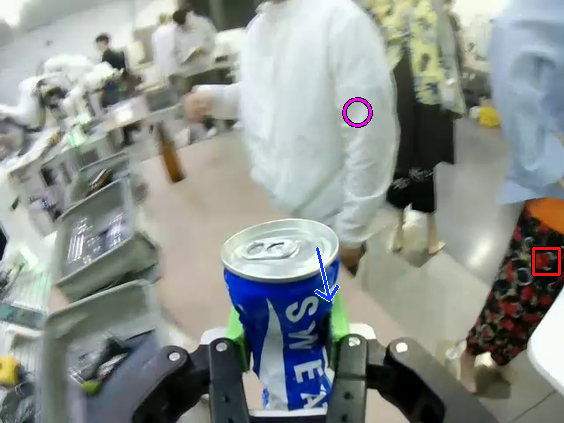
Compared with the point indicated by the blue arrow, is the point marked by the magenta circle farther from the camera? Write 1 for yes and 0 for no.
1
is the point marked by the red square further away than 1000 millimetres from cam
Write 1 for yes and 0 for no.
0
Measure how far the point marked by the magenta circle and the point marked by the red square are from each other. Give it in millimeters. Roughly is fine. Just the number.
594
